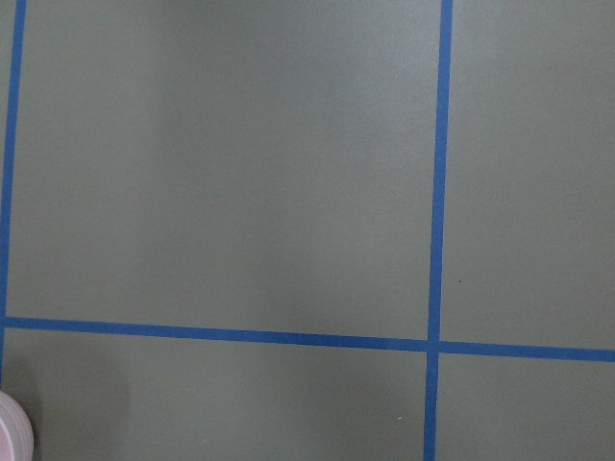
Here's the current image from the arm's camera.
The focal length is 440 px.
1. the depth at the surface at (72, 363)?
40.2 cm
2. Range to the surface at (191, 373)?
39.4 cm
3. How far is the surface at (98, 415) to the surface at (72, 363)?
5.2 cm
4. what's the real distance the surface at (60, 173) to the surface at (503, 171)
40.0 cm
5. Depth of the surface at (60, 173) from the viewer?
41.1 cm
